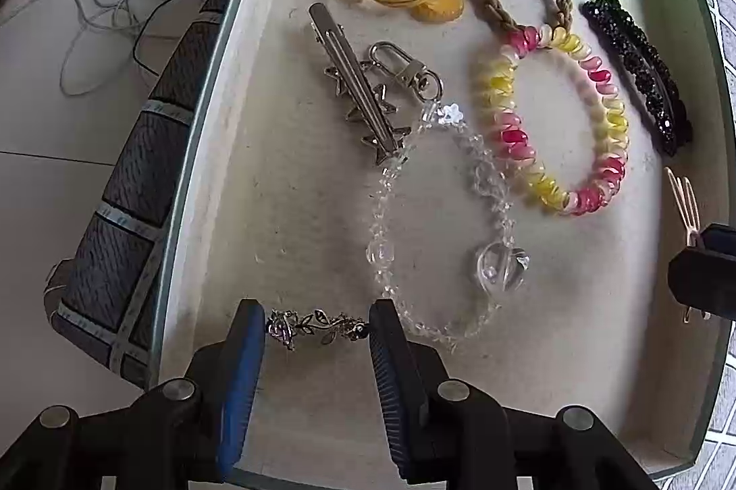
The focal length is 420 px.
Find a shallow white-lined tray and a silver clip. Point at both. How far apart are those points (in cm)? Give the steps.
Shallow white-lined tray: at (273, 208), depth ≈ 14.3 cm
Silver clip: at (412, 73), depth ≈ 14.7 cm
Difference across the image ≈ 7.1 cm
Depth difference = 14.7 − 14.3 = 0.4 cm
Straight-line distance = √(difference across the image² + depth difference²) = √(7.1² + 0.4²) = 7.1 cm
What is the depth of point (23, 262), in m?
0.710
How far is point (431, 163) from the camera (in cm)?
14.3
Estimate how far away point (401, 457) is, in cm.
7.1
